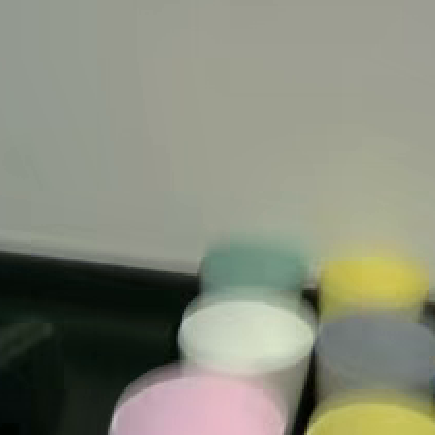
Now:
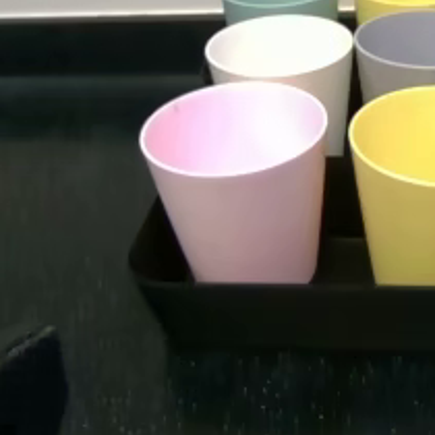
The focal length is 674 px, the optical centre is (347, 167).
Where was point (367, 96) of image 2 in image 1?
[321, 393]
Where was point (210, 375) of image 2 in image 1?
out of view
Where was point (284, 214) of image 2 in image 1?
out of view
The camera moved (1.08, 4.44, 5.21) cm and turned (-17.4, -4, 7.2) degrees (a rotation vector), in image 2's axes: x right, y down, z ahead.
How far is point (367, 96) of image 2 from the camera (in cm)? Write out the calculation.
Same point in image 1: (321, 393)
Lens distortion: small
Without the rotation = (321, 393) rotated by (17.4, 4, -7.2) degrees = (383, 179)
Disparity in y = 179 − 96 = 83 px
Pixels from centre = 179 − 167 = 12 px
Depth = (focal length × move down − pixels from centre × move ahead) / disparity = (674 × 4.44 − 12 × 5.21) / 83 = (2992.56 − 62.52) / 83 = 2930.04 / 83 = 35.3 cm
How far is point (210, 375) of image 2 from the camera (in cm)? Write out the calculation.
Same point in image 1: out of view, so can't triangulate
Depth by eye ≈ 27.8 cm
